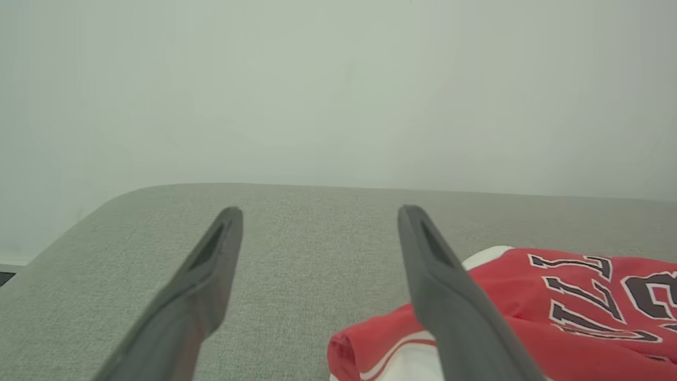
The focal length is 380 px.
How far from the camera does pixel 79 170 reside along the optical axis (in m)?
0.680

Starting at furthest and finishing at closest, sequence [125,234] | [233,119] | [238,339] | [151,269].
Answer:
[233,119] → [125,234] → [151,269] → [238,339]

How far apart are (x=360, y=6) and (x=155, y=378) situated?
61.6 cm

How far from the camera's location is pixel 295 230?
393mm

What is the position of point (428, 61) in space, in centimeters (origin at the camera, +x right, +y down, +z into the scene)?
(14.1, -20.3, 61.9)

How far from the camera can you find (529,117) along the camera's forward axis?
65.4cm

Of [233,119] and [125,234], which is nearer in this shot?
[125,234]

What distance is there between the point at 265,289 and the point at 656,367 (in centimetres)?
25.4

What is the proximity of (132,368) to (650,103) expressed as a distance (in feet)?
2.699

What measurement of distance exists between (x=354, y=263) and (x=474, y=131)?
41.9 centimetres

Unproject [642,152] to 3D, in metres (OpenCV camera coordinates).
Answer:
(0.527, -0.065, 0.679)

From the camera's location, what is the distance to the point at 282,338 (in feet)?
0.869

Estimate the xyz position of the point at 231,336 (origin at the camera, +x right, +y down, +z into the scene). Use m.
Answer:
(-0.077, 0.104, 0.264)

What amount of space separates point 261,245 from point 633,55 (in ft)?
2.139

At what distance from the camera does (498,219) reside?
43.7cm

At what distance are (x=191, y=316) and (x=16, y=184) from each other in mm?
856

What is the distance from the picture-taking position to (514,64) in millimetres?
622

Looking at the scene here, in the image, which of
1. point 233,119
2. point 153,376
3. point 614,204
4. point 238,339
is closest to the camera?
point 153,376

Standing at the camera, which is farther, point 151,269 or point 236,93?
point 236,93

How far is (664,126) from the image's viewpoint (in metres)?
0.662

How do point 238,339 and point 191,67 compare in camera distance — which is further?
point 191,67

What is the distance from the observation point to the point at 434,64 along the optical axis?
0.621m

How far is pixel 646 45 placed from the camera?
613 millimetres
